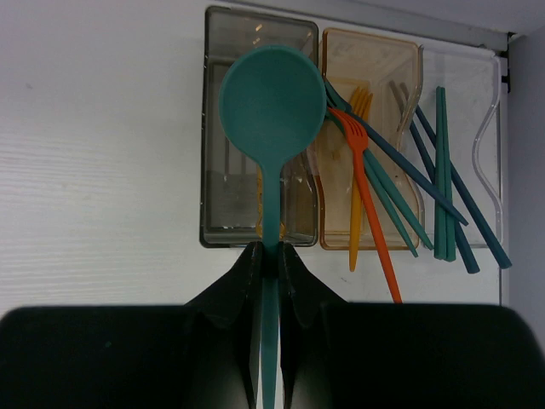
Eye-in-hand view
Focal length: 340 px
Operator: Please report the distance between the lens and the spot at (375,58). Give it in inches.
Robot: It's 10.9 inches away.
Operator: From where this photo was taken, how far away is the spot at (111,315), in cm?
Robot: It's about 3.4 centimetres away.
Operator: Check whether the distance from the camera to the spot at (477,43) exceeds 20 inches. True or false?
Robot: False
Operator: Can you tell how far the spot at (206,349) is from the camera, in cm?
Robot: It's about 4.9 centimetres away.
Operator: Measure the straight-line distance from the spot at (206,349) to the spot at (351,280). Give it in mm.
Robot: I get 276 millimetres.
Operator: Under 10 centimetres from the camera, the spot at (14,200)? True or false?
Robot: False
